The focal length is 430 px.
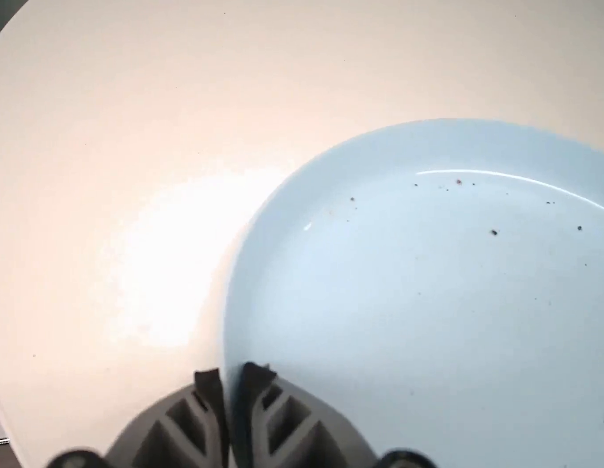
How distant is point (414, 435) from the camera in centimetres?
11.9

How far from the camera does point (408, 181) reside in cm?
19.0

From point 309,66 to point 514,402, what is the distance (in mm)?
185

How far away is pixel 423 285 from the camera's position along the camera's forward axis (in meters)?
0.15

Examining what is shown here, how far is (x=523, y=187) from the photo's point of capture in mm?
192

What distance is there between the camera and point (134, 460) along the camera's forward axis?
0.249ft

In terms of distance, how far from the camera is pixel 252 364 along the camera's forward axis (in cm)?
12.2

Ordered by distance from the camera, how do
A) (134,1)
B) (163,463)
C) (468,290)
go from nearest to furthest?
(163,463) → (468,290) → (134,1)

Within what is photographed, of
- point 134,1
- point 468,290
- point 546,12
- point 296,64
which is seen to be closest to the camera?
point 468,290

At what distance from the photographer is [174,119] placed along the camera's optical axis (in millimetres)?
198

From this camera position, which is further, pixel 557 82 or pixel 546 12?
pixel 546 12

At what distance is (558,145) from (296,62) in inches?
5.27

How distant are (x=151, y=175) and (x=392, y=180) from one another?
10.2 cm

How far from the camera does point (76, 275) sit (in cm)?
13.9

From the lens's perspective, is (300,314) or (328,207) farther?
(328,207)

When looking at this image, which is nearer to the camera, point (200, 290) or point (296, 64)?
point (200, 290)

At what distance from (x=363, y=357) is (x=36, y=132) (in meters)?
0.18

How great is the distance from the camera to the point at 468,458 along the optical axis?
0.12m

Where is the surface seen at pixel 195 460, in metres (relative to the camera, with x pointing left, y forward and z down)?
(0.020, 0.080, 0.045)

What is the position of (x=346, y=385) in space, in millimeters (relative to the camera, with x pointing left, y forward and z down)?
(-14, 129, 46)

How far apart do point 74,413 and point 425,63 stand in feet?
0.78

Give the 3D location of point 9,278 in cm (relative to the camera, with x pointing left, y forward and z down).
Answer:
(10.3, 13.6, 1.5)

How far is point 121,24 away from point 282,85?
0.417 feet
